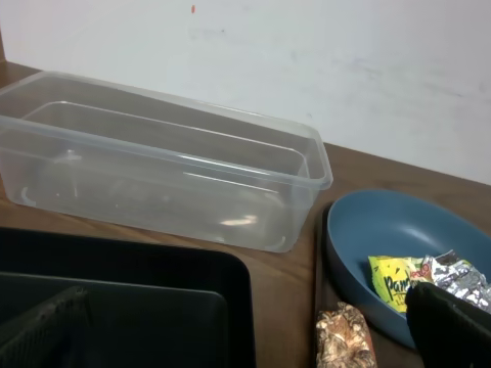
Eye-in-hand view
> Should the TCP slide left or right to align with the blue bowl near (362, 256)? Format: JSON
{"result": "right"}
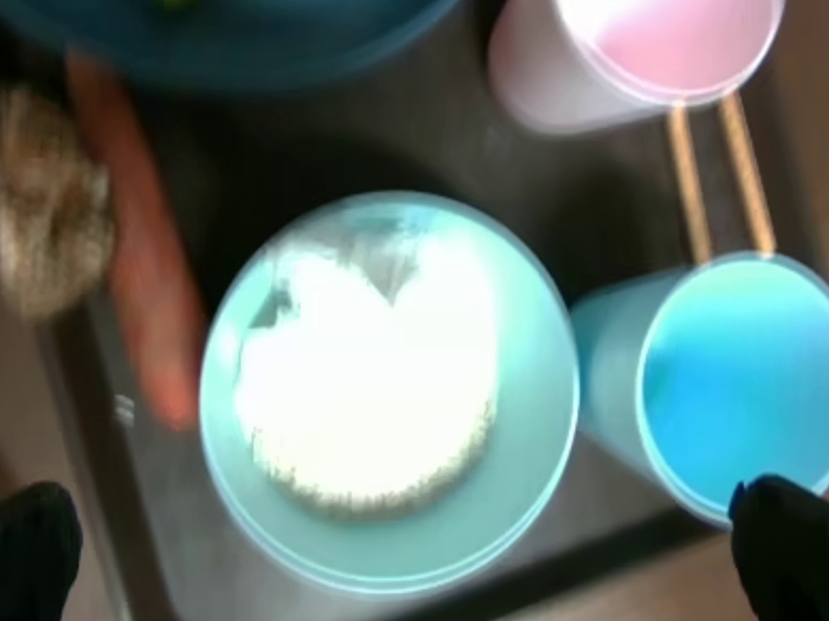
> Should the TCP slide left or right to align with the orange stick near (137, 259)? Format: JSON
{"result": "left"}
